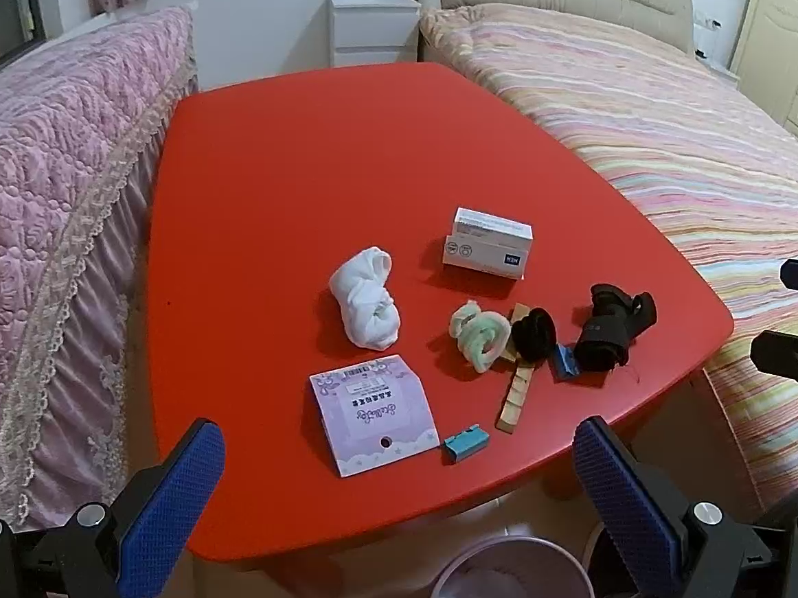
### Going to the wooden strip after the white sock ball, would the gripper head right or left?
right

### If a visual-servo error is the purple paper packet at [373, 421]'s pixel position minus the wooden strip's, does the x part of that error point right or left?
left

